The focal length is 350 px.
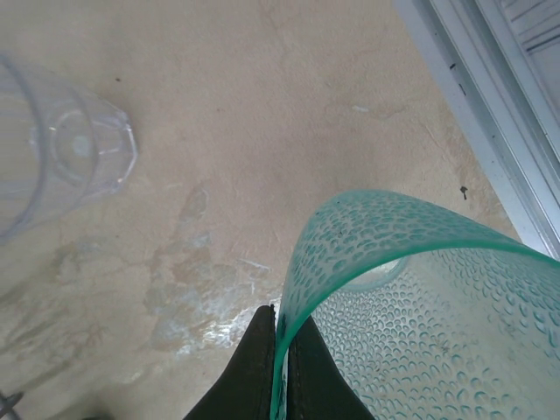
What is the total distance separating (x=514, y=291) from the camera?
11.2cm

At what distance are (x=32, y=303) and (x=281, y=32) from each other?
0.241m

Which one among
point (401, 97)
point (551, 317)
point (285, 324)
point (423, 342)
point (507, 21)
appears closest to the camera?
point (285, 324)

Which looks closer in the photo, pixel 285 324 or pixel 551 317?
pixel 285 324

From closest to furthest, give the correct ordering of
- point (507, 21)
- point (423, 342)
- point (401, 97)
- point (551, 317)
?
1. point (551, 317)
2. point (423, 342)
3. point (401, 97)
4. point (507, 21)

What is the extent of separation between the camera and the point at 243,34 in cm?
19.9

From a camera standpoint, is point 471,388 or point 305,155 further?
point 305,155

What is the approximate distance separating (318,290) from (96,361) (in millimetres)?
226

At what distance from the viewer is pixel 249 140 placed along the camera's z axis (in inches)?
8.19

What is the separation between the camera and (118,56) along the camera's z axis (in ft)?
0.673

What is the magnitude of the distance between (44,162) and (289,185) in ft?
0.413

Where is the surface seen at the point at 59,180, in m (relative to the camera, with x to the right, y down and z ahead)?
(-0.086, -0.011, 0.135)

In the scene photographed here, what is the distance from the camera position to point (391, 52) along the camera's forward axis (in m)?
0.195

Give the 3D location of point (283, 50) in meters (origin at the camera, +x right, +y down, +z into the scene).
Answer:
(0.003, -0.091, 0.199)

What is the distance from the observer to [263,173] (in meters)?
0.211

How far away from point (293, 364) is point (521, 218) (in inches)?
8.61

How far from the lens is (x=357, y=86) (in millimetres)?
199

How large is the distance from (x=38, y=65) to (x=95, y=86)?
0.038 m

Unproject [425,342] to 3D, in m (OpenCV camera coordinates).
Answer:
(0.055, 0.051, 0.129)

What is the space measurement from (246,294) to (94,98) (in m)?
0.145

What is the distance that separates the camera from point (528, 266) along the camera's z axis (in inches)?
4.25

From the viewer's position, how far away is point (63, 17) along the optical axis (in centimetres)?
20.4

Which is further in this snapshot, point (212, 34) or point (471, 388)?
point (212, 34)
